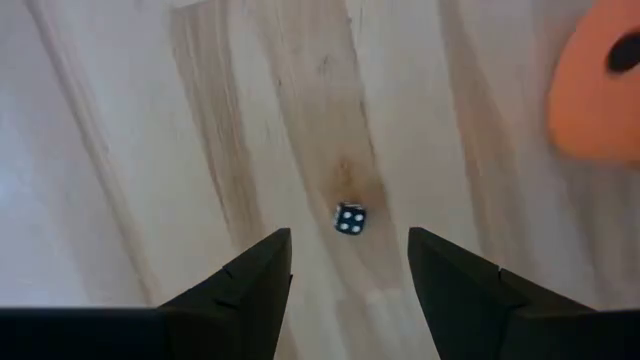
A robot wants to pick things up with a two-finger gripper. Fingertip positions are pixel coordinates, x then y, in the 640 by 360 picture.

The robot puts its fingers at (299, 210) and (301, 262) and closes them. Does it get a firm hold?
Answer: No

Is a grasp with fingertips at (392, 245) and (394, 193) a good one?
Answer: No

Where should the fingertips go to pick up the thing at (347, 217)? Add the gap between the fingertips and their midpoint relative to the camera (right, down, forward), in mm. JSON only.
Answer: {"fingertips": [[313, 233], [384, 201]], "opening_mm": 40, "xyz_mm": [13, 18, 167]}

